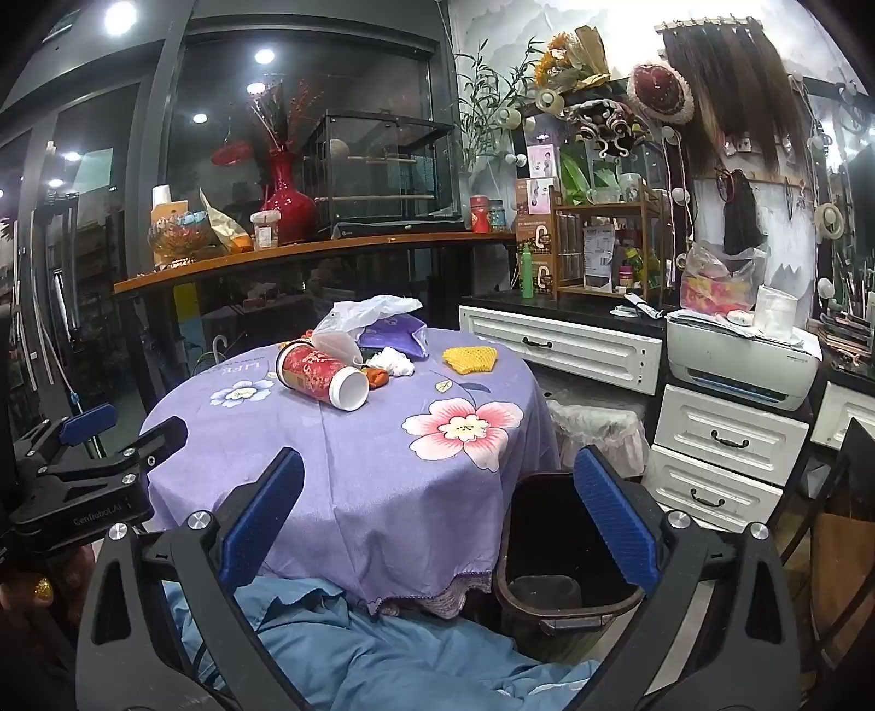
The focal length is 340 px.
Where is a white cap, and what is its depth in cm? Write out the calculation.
Location: (350, 390)
Opposite edges: (341, 409), (356, 369)
Size in the image = √((356 − 341)² + (409 − 369)²) = 43 px
True size ≈ 6.3 cm
Depth = focal length × true size ÷ size in the image = 340 × 6.3 ÷ 43 = 49.8 cm
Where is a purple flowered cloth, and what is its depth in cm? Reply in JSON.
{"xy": [339, 449], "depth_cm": 38.4}
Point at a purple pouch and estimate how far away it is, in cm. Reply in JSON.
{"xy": [394, 334], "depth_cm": 67.7}
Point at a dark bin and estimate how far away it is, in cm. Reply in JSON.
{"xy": [564, 575], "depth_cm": 60.0}
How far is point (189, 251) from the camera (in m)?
0.807
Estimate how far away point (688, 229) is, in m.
0.789
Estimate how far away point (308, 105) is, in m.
1.051
